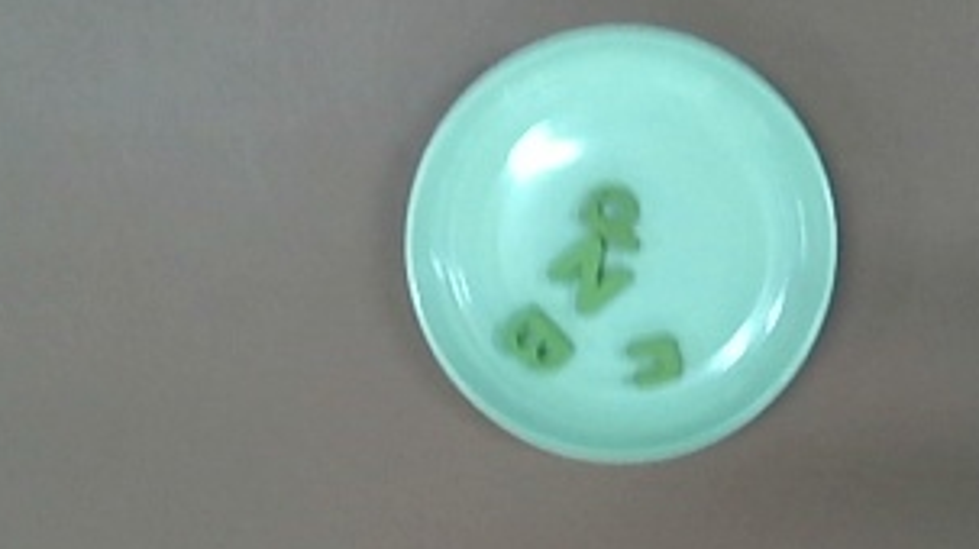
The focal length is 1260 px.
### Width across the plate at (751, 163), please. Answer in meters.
0.201 m

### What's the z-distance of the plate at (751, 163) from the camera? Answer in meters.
0.590 m

